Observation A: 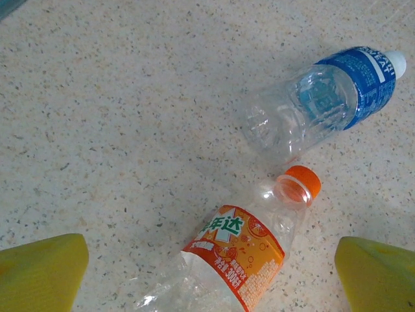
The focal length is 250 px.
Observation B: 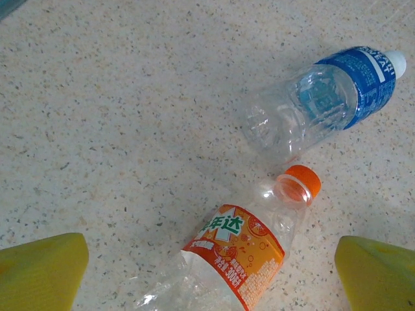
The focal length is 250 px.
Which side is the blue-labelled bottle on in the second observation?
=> right
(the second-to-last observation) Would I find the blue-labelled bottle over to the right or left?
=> right
